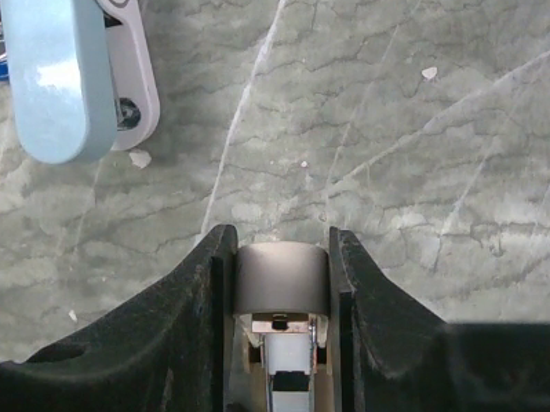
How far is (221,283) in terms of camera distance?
0.374 ft

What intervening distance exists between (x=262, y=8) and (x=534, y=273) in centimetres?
11.9

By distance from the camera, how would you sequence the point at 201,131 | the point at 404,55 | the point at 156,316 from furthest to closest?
the point at 201,131 > the point at 404,55 > the point at 156,316

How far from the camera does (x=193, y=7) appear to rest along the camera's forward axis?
0.599ft

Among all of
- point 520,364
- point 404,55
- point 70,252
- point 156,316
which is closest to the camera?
point 520,364

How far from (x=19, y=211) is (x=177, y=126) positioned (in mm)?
69

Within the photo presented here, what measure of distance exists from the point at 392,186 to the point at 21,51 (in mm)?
113

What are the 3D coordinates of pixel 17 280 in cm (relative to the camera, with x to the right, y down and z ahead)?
(-9.5, 2.7, 22.8)

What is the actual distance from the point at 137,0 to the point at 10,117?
62mm

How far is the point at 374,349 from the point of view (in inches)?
2.89

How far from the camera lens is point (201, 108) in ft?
0.631

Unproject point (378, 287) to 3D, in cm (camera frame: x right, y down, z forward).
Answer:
(1.8, 1.4, 10.2)

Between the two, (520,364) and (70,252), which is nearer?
(520,364)

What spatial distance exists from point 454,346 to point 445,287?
0.544ft

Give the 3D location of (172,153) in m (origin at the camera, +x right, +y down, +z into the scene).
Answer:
(-0.033, -0.018, 0.199)

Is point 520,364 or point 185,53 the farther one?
point 185,53

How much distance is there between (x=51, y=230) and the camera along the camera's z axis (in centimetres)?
21.8

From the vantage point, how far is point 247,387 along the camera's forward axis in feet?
0.713

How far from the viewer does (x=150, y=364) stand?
69 mm

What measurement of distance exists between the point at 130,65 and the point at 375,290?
0.119 metres

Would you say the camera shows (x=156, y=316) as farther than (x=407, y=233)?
No

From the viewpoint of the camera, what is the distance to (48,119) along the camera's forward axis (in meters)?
0.159

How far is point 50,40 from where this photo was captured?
0.512ft
